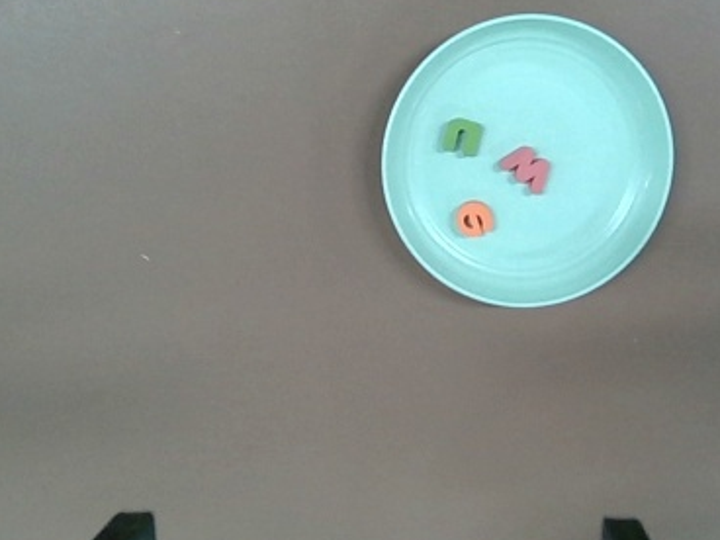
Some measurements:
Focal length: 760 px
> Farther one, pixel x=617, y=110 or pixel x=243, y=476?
pixel x=243, y=476
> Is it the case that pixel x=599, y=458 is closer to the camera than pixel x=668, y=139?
no
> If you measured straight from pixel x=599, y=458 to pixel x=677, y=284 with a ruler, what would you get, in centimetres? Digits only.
15.1
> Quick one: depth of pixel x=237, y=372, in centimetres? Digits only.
58.3
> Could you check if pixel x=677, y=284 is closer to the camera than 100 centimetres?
yes
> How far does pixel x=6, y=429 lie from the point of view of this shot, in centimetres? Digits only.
60.7
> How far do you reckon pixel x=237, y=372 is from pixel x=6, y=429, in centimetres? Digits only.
18.5
